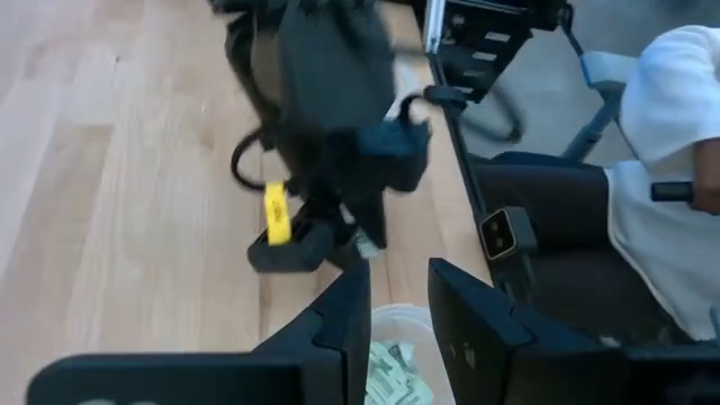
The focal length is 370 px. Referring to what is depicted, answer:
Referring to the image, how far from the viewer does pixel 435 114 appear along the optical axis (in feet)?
1.56

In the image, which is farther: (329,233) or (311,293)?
(311,293)

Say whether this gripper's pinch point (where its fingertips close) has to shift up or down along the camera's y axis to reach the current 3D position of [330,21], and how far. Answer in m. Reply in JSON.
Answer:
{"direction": "up", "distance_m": 0.104}

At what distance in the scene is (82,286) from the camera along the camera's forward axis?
0.28m

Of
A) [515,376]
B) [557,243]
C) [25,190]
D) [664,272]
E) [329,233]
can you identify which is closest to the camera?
[515,376]

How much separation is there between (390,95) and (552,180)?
679 millimetres

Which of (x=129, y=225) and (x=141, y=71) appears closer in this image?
(x=129, y=225)

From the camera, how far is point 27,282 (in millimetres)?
273

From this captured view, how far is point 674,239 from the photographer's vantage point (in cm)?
61.8

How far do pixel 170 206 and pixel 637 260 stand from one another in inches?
30.95

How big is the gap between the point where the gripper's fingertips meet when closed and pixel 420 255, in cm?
26.4

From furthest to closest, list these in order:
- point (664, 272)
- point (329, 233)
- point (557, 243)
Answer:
point (557, 243) → point (664, 272) → point (329, 233)

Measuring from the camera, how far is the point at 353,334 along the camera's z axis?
0.07 meters

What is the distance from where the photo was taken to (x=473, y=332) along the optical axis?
73mm

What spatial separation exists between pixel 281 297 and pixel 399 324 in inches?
4.16

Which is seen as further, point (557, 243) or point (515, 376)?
point (557, 243)

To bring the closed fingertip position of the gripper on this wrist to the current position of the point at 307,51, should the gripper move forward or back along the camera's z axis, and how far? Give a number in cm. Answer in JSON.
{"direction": "forward", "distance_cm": 5.4}

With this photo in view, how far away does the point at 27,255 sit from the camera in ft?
0.93

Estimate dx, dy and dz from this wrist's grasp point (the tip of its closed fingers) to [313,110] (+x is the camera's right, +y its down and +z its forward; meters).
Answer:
(-0.034, -0.065, 0.067)

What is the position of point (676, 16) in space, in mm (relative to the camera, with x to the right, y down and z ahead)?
(2080, -1263, 2397)

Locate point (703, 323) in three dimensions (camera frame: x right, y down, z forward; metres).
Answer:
(0.577, 0.198, 0.612)

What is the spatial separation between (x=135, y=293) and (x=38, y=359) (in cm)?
6.9

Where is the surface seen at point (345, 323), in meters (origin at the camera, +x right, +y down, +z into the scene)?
(-0.003, 0.021, 0.067)

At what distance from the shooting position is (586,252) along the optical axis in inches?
28.96

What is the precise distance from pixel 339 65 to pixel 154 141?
267 millimetres

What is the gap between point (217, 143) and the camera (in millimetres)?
374

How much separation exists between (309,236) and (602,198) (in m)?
0.75
